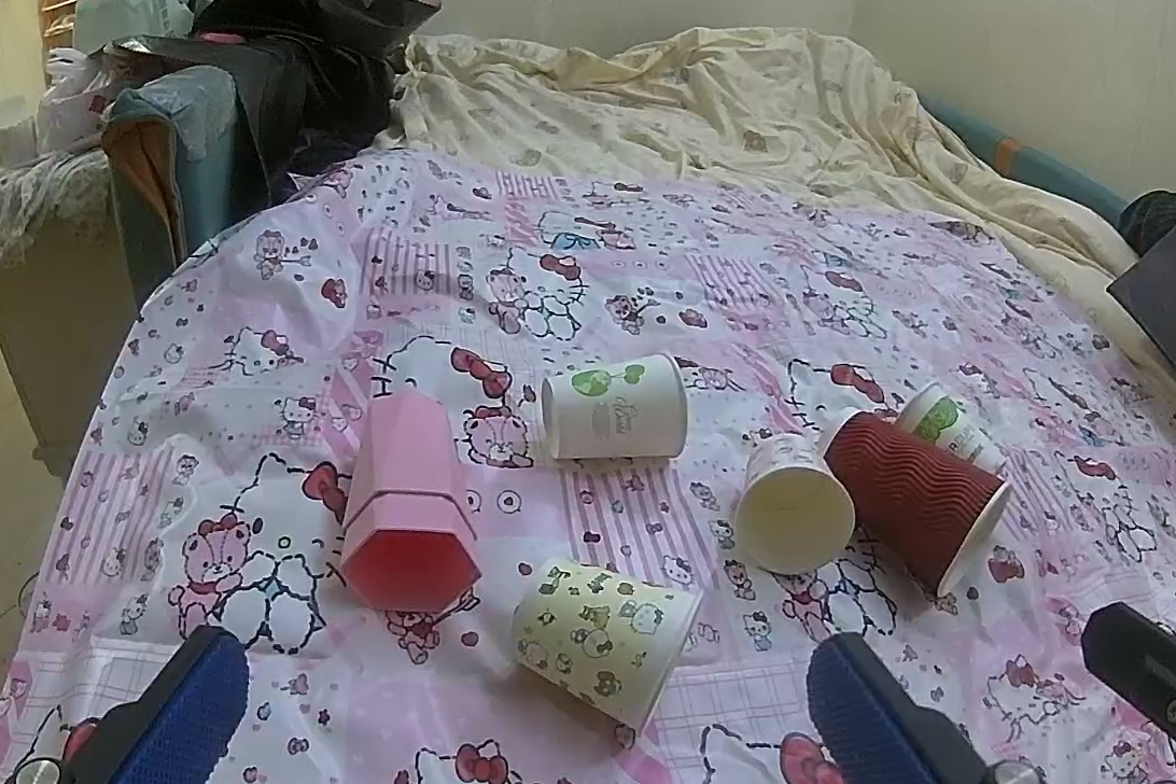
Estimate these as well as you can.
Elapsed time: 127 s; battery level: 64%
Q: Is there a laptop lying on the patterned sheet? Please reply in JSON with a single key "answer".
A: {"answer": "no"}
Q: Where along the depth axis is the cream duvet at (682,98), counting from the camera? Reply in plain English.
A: That's 130.2 centimetres.
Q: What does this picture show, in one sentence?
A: It shows a handful of cups and a pink container lying on a cartoon-patterned sheet in front of a gripper.
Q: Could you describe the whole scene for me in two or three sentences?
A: Several cups lie scattered on a pink and white cartoon-print sheet, along with a pink faceted container. A rumpled cream cloth covers the area behind them, with dark bags and plastic bags piled at the left. The dark blue-padded fingers of a gripper reach in from the bottom edge.
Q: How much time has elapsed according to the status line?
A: The elapsed time is 127 s.
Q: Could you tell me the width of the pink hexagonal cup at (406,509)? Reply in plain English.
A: It's about 6.1 centimetres across.
